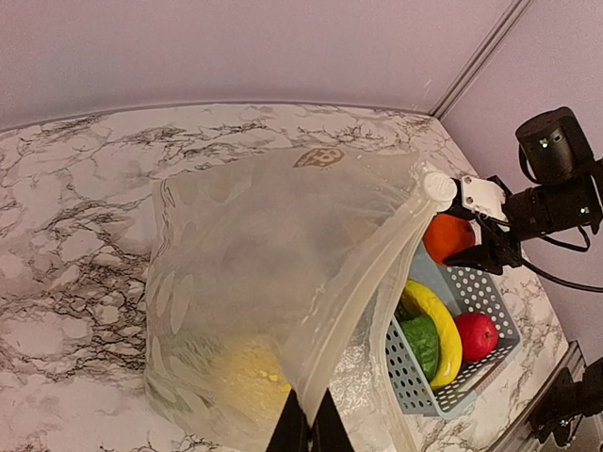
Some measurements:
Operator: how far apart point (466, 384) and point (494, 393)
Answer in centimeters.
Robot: 14.8 cm
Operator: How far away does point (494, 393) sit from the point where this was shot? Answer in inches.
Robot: 16.1 in
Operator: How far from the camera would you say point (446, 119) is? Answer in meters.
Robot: 0.829 m
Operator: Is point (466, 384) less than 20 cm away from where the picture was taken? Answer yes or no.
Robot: no
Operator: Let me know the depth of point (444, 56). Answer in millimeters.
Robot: 645 mm
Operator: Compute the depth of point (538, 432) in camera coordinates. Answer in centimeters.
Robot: 38.3 cm
